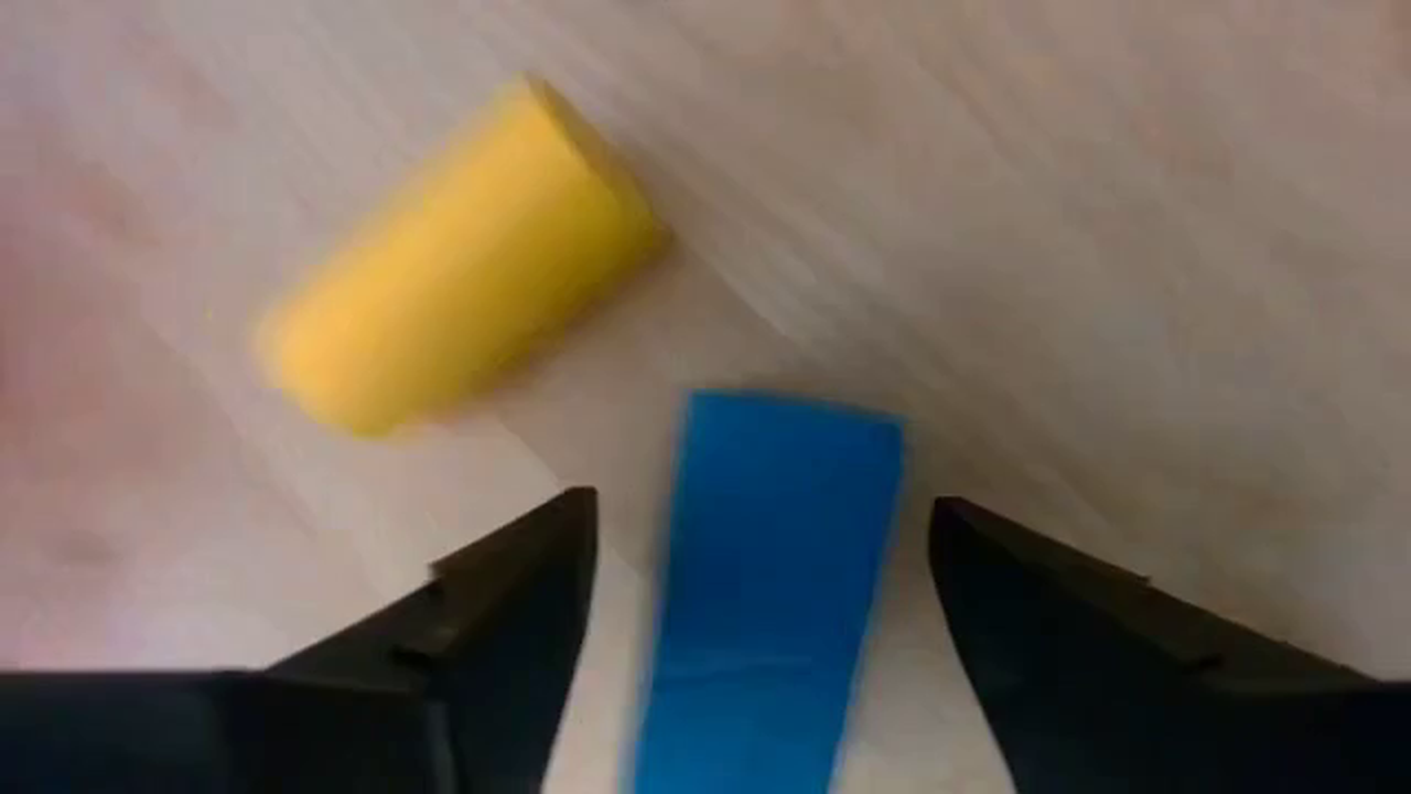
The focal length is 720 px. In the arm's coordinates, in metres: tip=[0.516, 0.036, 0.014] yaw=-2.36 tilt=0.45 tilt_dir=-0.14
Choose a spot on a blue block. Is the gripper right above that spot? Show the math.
Blue block: pixel (772, 576)
Where the gripper would land: (777, 528)
Gap right in the picture ≈ 0.004 m
Gap up in the picture ≈ -0.004 m
Picture right, in the arm's axes = (cos(yaw), sin(yaw)) = (cos(-2.36), sin(-2.36)) = (-0.710, -0.704)
Picture up, in the arm's axes = (-sin(yaw), cos(yaw)) = (0.704, -0.710)
Move = gap right · picture right + gap up · picture up = 0.004 · (-0.710, -0.704) + (-0.004) · (0.704, -0.710) = (-0.006, 0.000) m
Target = tip + move = (0.516, 0.036) + (-0.006, 0.000) = (0.510, 0.036) m
Length of the move = √((-0.006)² + 0.000²) = 0.006 m
Lined up (within 0.02 m)? 0.006 < 0.02, so yes
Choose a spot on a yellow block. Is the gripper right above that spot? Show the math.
Yellow block: pixel (453, 265)
Where the gripper would land: (777, 528)
Gap right in the picture ≈ -0.045 m
Gap up in the picture ≈ 0.040 m
Picture right, in the arm's axes = (cos(yaw), sin(yaw)) = (cos(-2.36), sin(-2.36)) = (-0.710, -0.704)
Picture up, in the arm's axes = (-sin(yaw), cos(yaw)) = (0.704, -0.710)
Move = gap right · picture right + gap up · picture up = -0.045 · (-0.710, -0.704) + 0.040 · (0.704, -0.710) = (0.060, 0.003) m
Target = tip + move = (0.516, 0.036) + (0.060, 0.003) = (0.576, 0.039) m
Length of the move = √(0.060² + 0.003²) = 0.060 m
Lined up (within 0.02 m)? 0.060 ≥ 0.02, so no
